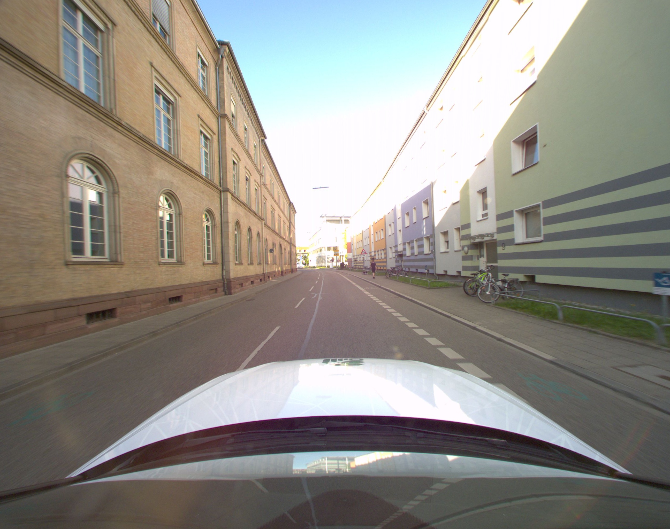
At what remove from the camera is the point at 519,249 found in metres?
9.75

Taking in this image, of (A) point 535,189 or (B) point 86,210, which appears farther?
(A) point 535,189

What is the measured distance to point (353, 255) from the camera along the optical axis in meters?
58.7

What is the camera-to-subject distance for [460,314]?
726cm

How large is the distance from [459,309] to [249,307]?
8.06m

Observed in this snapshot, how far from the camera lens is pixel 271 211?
1182 inches

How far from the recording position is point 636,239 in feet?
19.8

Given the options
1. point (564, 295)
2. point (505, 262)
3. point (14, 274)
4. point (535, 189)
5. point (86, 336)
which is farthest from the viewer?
point (505, 262)

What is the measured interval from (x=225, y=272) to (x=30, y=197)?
9163mm

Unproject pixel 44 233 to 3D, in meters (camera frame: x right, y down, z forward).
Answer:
(-6.41, -0.63, 5.44)

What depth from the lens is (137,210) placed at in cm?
805

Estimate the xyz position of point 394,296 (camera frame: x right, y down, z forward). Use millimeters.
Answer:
(2667, 1606, 12190)

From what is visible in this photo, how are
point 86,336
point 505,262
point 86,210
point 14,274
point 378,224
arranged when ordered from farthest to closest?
point 378,224, point 505,262, point 86,210, point 86,336, point 14,274

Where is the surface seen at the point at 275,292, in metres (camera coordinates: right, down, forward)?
(-4.13, 1.84, 16.06)

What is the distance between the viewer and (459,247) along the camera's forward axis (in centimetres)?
1480

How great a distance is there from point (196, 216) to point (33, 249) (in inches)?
262

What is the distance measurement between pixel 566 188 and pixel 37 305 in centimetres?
1393

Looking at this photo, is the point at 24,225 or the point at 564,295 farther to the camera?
the point at 564,295

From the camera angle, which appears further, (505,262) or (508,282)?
(505,262)

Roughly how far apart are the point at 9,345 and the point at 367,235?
42228 millimetres

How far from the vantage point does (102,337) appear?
5846 mm

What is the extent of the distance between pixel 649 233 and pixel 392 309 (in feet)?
21.0

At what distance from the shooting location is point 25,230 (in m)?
5.12
